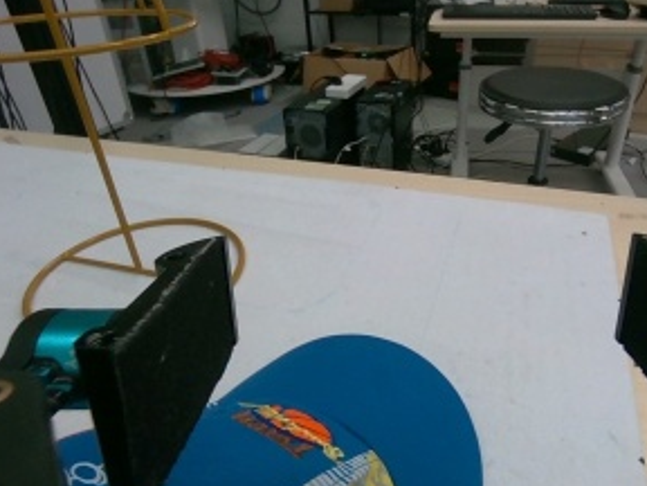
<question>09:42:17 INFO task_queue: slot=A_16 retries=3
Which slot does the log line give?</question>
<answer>The log line gives the slot as A_16.</answer>
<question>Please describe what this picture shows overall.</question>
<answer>A white-topped work surface holds a blue cap with a colourful embroidered design and a yellow-brown wire stand with round hoops. Parts of a black gripper show at the left and right edges. Behind the table there is a round stool, a desk, dark boxy equipment, a cardboard box and loose cables on the floor.</answer>
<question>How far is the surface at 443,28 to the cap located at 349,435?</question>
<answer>137.5 cm.</answer>
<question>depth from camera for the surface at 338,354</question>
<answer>27.0 cm.</answer>
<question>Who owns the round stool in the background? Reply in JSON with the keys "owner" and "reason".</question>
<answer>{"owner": null, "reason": "The photo can't show who owns the stool, so I can't tell."}</answer>
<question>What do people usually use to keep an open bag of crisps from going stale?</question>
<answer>A bag clip</answer>
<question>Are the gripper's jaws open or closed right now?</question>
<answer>The gripper is open, with its two jaws wide apart.</answer>
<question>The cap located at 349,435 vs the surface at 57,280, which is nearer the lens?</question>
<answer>The cap located at 349,435.</answer>
